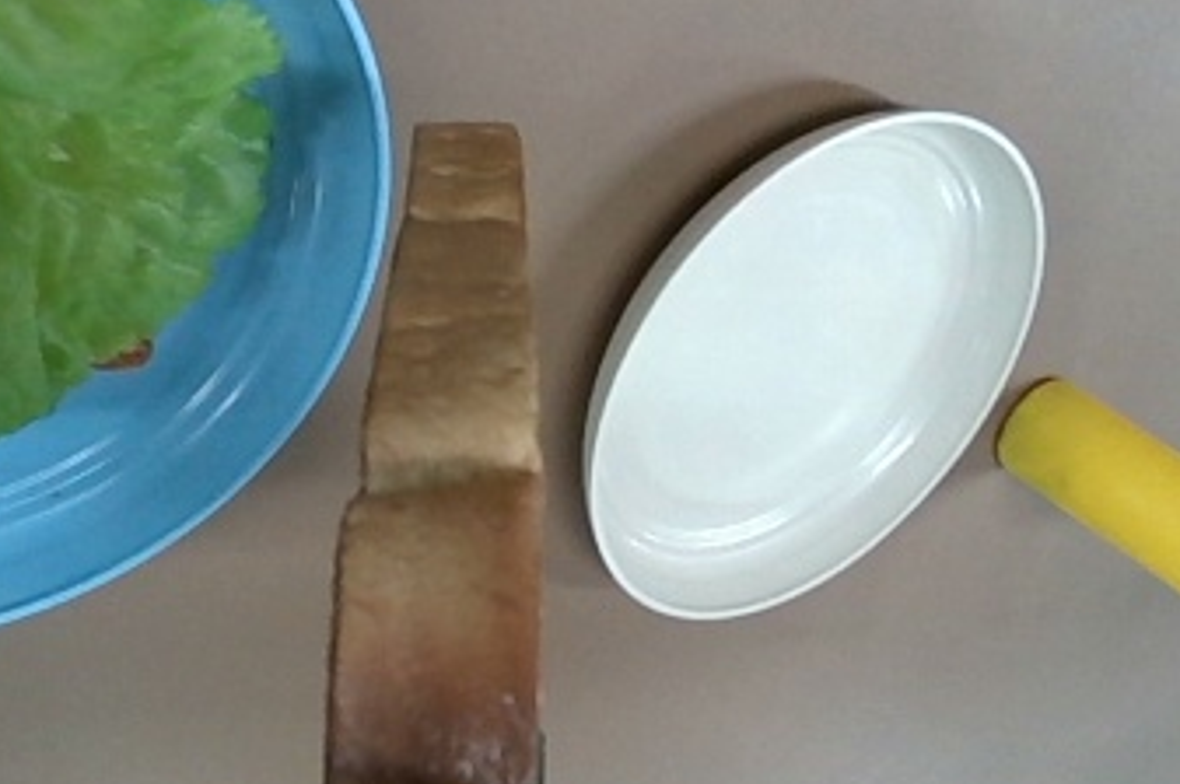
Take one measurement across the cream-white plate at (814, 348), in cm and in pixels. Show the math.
True size ≈ 19.4 cm
Edge pixels: (608, 559), (1016, 151)
Size in pixels = √((1016 - 608)² + (559 - 151)²) = 577 px
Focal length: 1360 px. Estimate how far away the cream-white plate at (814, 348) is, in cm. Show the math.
Distance from the camera = focal length × true size / size in pixels = 1360 × 19.4 / 577 = 45.7 cm
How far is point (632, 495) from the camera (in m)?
0.463
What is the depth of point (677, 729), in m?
0.572
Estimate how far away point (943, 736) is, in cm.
72.8
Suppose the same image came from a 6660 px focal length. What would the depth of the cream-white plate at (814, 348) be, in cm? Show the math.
Distance from the camera = focal length × true size / size in pixels = 6660 × 19.4 / 577 = 223.9 cm
